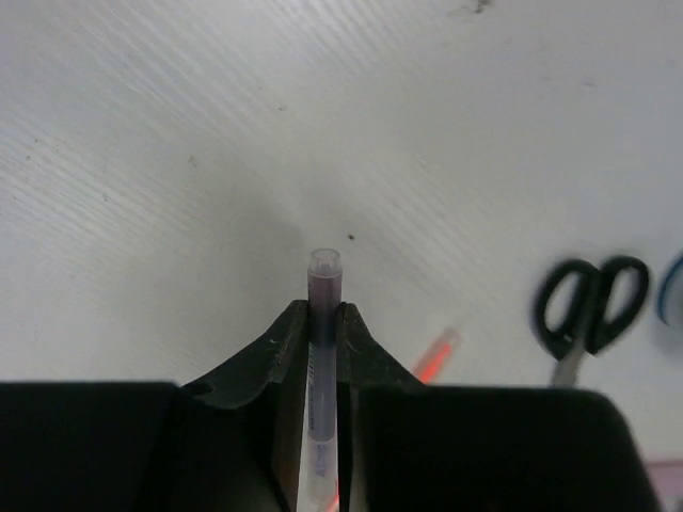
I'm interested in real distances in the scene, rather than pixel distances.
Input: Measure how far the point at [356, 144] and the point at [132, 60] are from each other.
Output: 8.7cm
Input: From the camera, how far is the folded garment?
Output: No folded garment in view, so I can't say.
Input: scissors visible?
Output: yes
